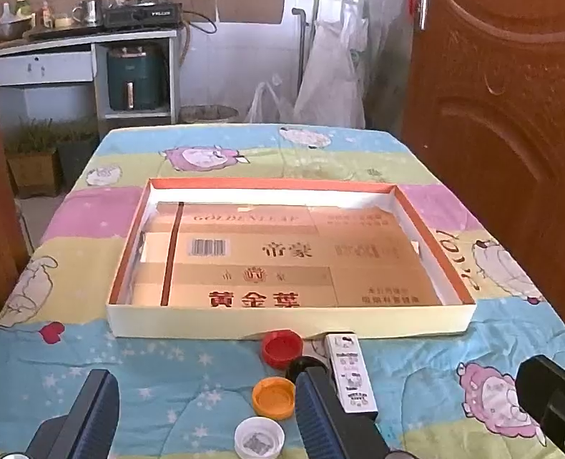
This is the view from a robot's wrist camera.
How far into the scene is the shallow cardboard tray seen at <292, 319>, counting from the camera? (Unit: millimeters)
323 mm
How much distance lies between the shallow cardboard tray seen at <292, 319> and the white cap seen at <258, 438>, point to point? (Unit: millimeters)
96 mm
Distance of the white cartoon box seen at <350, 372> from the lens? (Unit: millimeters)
297 mm
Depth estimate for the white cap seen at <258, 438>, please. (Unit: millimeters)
254 mm
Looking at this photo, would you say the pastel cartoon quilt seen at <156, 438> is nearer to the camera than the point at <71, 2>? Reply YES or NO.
YES
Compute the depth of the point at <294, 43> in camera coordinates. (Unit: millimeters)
2130 mm
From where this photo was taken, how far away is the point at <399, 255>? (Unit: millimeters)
442 mm
